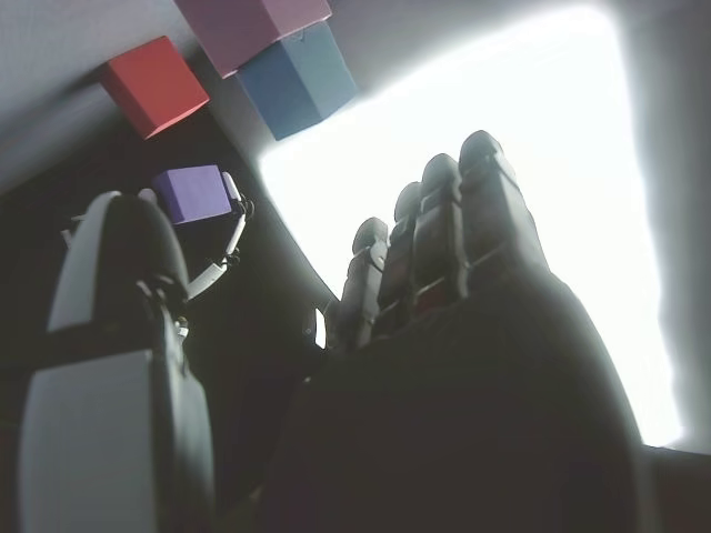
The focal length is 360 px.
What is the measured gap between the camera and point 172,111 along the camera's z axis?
33.9 cm

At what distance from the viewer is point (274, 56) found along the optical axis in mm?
223

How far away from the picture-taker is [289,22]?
0.692 feet

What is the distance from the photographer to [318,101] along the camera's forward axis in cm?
23.8

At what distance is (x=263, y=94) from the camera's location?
0.800ft

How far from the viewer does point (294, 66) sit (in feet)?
0.734
